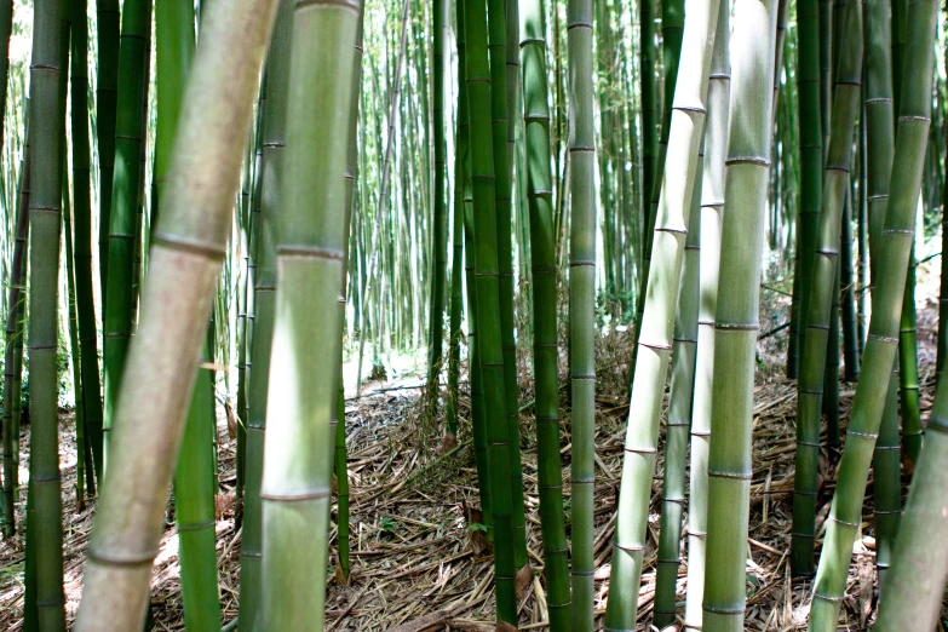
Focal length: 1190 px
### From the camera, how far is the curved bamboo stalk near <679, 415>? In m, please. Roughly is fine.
Approx. 4.25 meters

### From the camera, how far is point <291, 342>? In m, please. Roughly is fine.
Approx. 2.52 meters

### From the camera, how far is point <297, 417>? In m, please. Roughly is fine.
Approx. 2.53 meters

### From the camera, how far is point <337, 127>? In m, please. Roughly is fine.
Approx. 2.52 meters

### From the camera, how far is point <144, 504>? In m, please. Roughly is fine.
Approx. 2.41 meters

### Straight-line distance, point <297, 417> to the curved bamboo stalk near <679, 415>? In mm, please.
Approx. 2054 millimeters

